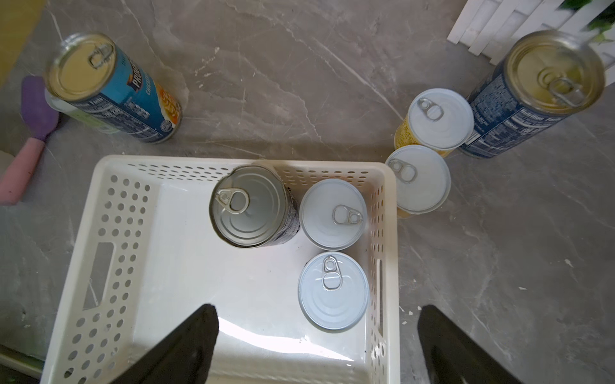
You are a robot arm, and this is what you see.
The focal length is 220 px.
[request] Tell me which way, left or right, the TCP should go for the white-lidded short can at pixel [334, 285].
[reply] Right.
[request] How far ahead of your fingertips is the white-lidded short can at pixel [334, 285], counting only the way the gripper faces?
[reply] 10.2 cm.
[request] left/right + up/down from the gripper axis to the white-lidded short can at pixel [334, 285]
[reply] 2.1 cm right, 9.7 cm down.
